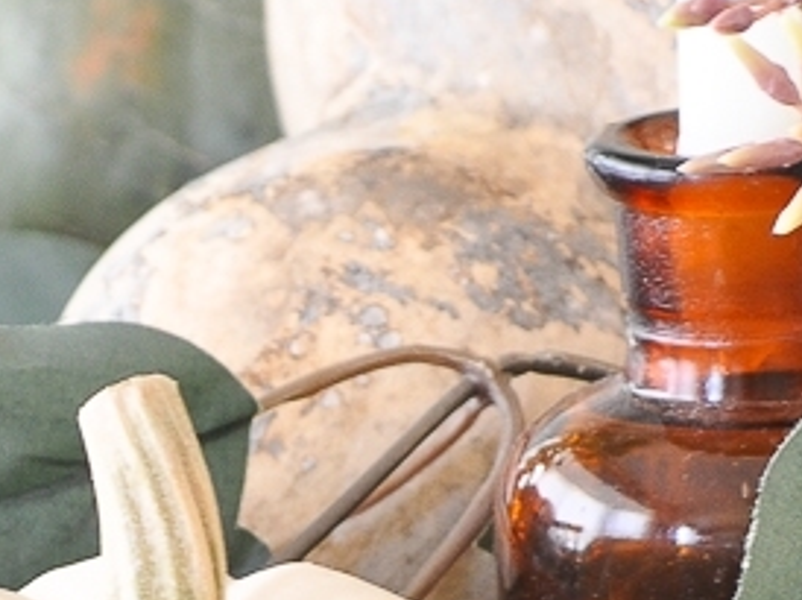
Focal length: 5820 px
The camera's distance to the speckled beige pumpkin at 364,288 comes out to 36.4 inches.
